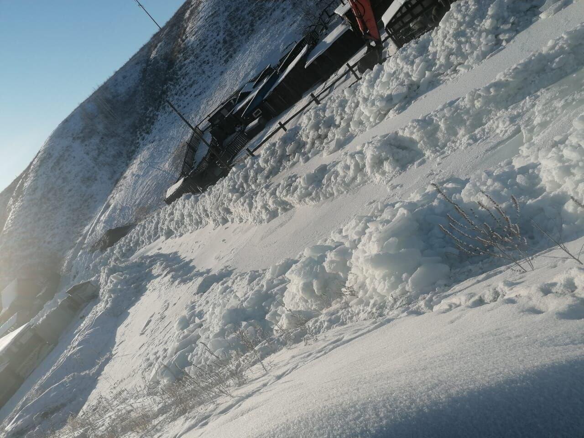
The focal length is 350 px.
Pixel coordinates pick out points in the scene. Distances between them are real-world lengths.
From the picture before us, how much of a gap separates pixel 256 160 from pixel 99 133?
54287mm

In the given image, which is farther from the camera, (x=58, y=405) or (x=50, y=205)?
(x=50, y=205)

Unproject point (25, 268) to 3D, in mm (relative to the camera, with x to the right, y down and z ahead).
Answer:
(-34682, 6390, 45562)

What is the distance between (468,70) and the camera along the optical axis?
9.65 m

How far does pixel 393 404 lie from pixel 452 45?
1114 centimetres

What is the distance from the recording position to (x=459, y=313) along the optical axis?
3.82 meters

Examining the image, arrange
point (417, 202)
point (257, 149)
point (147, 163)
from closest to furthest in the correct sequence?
point (417, 202), point (257, 149), point (147, 163)

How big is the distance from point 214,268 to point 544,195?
11.9m

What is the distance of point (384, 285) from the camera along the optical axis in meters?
5.65

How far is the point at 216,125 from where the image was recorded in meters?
31.0

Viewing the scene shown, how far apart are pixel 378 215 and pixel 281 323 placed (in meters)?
3.19

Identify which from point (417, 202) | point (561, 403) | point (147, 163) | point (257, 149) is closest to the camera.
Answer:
point (561, 403)

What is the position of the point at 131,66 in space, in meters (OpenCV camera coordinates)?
(-31.27, -29.67, 68.00)

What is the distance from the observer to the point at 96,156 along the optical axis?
2254 inches

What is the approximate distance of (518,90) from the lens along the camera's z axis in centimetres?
759

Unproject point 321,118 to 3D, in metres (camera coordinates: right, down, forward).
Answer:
(1.25, -4.20, 14.68)

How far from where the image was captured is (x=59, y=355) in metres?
18.6

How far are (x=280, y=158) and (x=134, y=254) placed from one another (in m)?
15.4

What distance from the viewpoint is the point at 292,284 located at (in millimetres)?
7988

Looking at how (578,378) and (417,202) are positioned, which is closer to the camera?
(578,378)

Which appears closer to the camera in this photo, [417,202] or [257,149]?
[417,202]

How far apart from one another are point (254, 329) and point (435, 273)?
466 centimetres

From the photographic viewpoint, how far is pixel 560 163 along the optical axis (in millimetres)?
4898
